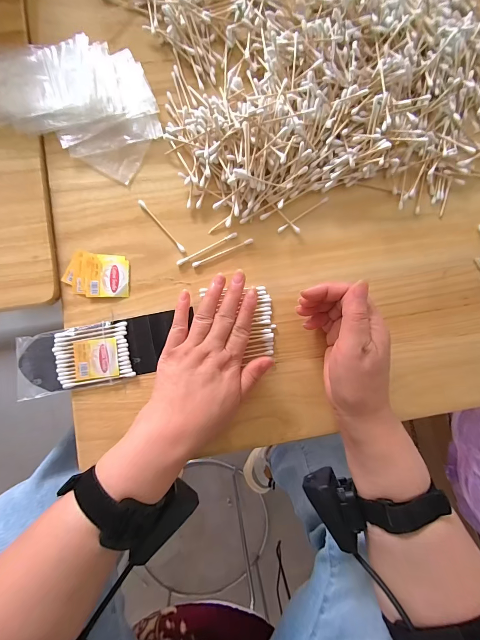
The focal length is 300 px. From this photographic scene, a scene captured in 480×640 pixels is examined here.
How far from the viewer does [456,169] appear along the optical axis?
0.357 metres

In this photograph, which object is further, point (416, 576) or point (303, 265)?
point (303, 265)

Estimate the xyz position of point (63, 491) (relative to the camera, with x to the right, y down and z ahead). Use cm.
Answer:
(-14.3, 13.9, 24.6)

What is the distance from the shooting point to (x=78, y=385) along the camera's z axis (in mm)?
309

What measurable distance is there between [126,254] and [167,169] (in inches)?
4.13

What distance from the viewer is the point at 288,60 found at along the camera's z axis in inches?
12.94

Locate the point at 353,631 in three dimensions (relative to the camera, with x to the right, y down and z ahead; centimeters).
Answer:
(11.7, 32.3, 31.3)

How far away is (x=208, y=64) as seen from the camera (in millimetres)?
337

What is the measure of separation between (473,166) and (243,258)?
0.301 m

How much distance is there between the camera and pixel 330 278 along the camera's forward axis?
344mm

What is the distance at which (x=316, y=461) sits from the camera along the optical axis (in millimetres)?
558

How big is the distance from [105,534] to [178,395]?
0.112 m

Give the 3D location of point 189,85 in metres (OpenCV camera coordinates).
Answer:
(-0.057, -0.261, 0.337)

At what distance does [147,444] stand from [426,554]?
24.5 cm

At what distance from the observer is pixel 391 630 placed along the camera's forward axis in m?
0.268

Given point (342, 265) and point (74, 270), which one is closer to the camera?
point (74, 270)

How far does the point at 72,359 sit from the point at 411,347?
37.5 centimetres

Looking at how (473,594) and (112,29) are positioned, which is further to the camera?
(112,29)

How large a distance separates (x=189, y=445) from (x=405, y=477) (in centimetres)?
18.2

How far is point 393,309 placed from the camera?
0.356 metres

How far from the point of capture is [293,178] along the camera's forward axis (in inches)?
12.99
